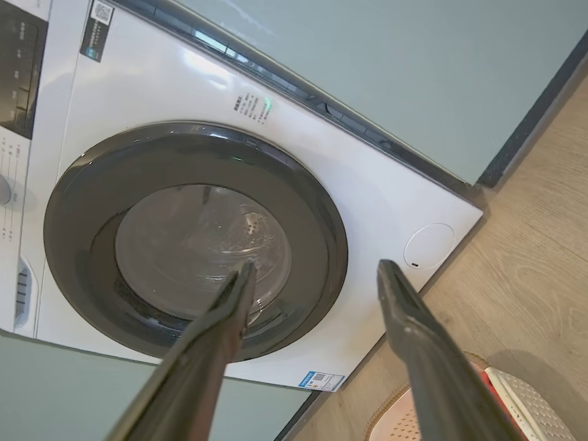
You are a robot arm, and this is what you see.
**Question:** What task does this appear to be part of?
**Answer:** Probably doing laundry

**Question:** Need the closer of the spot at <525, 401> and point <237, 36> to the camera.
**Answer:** the spot at <525, 401>

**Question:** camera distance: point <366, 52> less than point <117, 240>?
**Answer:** yes

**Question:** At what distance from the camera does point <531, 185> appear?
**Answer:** 54.4 cm

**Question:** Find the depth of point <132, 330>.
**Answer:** 58.2 cm

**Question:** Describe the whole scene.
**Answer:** A white front-loading appliance with a round dark-rimmed door stands between pale grey-green panels, seen at a tilted angle. Two dark, blurry gripper fingers reach in from the bottom of the view. A wood-look floor is on the right, with a pinkish object full of small holes and a white piece with a red edge near the bottom.

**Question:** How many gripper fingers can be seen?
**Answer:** Two

